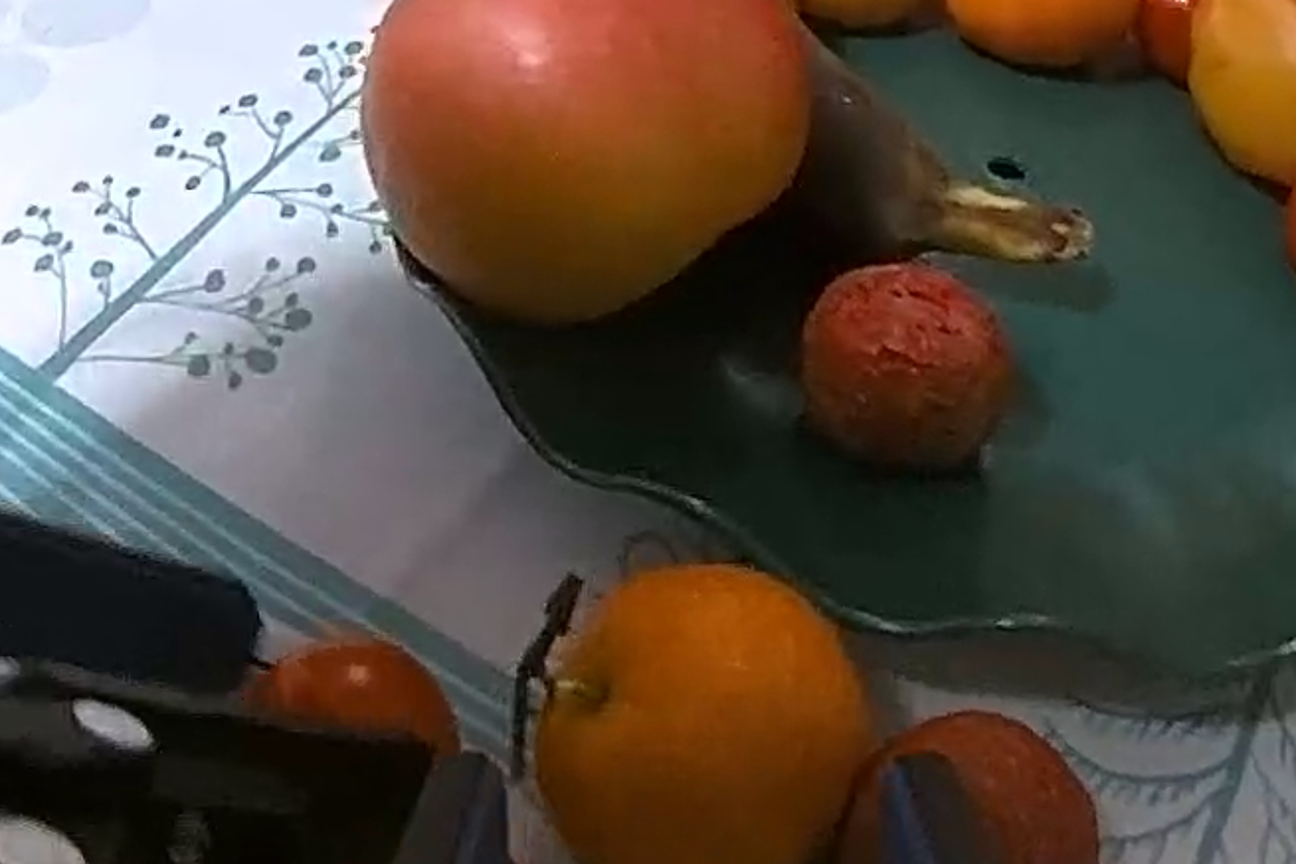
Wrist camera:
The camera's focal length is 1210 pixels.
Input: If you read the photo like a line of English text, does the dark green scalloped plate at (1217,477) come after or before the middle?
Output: after
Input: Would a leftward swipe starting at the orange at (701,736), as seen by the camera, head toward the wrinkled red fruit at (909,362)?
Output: no
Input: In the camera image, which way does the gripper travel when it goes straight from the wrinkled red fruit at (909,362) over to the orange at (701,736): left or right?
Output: left
